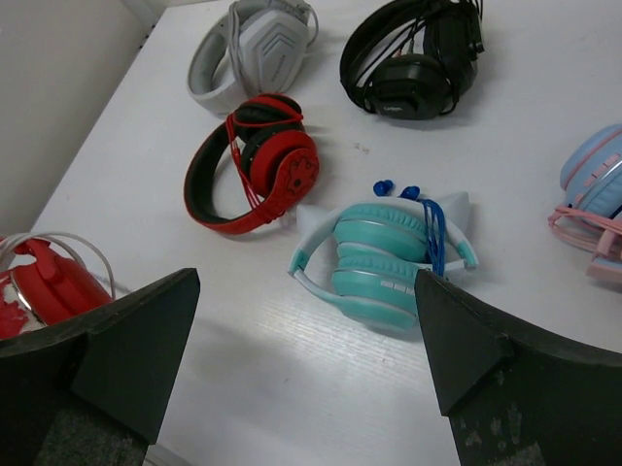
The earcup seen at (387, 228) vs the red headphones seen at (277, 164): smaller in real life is the earcup.
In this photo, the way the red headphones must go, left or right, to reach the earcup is right.
